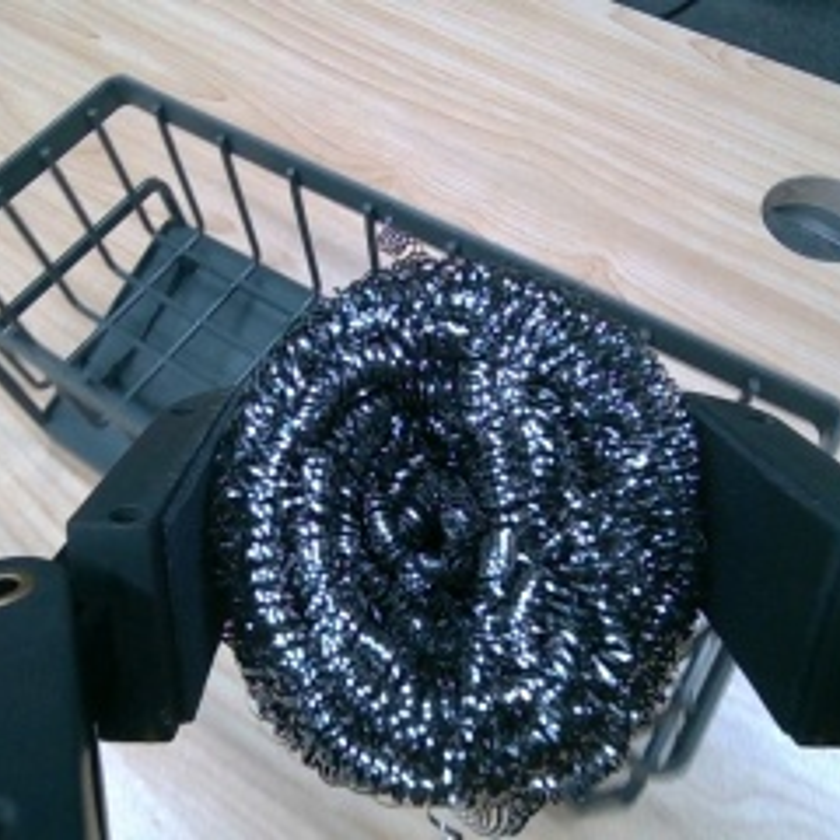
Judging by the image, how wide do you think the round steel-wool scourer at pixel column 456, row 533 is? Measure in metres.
0.054 m
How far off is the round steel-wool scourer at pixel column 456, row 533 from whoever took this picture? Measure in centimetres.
8.4 cm
